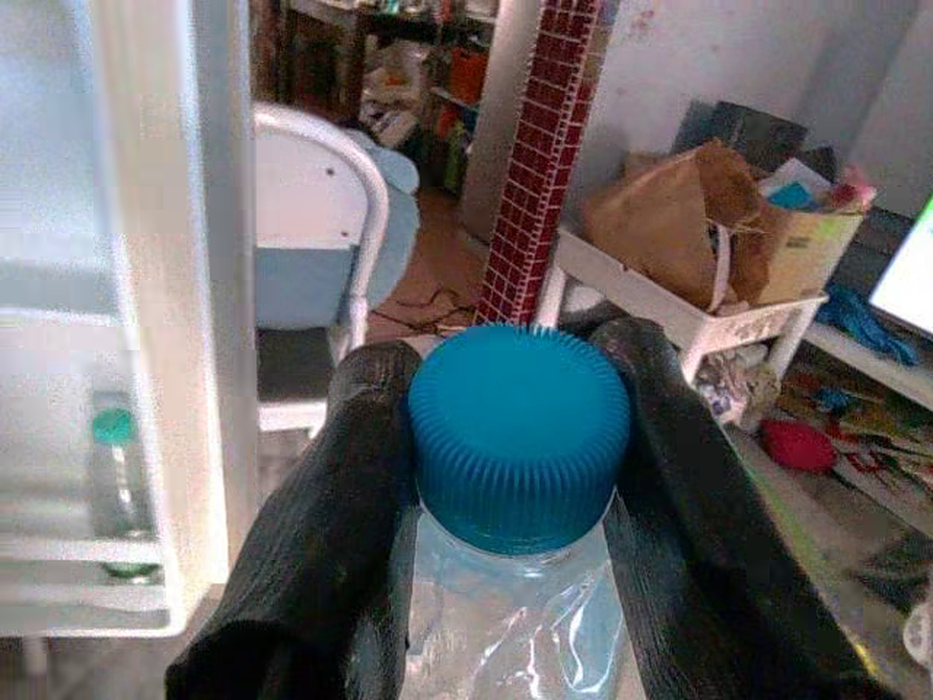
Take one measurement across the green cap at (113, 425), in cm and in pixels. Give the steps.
Real span ≈ 2.9 cm
Edge pixels: (113, 409), (113, 445)
Span in pixels = 445 − 409 = 36 px
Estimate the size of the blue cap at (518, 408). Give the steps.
Real span ≈ 3.1 cm
Edge pixels: (518, 328), (518, 553)
Span in pixels = 553 − 328 = 225 px
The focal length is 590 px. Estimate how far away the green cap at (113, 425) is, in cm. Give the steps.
Distance = focal length × real span ÷ span in pixels = 590 × 2.9 ÷ 36 = 47.5 cm
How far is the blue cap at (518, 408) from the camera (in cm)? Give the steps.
Distance = focal length × real span ÷ span in pixels = 590 × 3.1 ÷ 225 = 8.1 cm
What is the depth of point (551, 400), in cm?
7.7
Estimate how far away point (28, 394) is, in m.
0.50
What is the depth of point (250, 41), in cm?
37.4
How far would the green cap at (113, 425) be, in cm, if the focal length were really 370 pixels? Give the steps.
Distance = focal length × real span ÷ span in pixels = 370 × 2.9 ÷ 36 = 29.8 cm
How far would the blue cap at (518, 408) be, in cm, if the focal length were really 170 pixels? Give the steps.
Distance = focal length × real span ÷ span in pixels = 170 × 3.1 ÷ 225 = 2.3 cm
